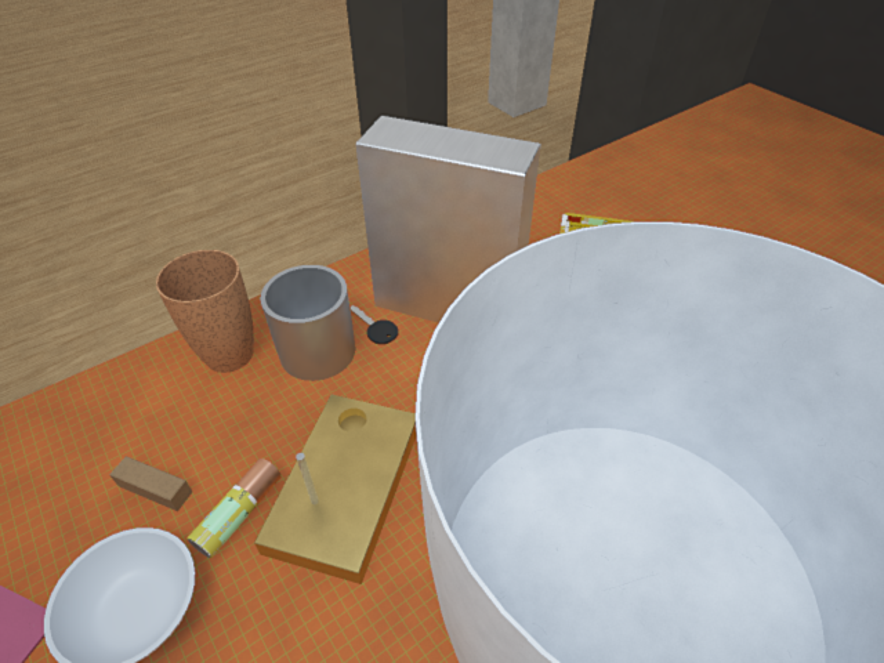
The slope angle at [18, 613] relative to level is 0°.
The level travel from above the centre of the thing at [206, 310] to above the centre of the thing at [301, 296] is 7.7 centimetres.
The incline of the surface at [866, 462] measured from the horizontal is 87°.
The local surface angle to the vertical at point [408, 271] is 0°.
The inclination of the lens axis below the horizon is 46°.
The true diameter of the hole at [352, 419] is 2.2 centimetres.
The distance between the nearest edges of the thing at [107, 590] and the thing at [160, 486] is 2.7 centimetres.
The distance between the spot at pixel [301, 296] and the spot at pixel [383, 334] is 7.9 centimetres.
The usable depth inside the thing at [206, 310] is 8.9 centimetres.
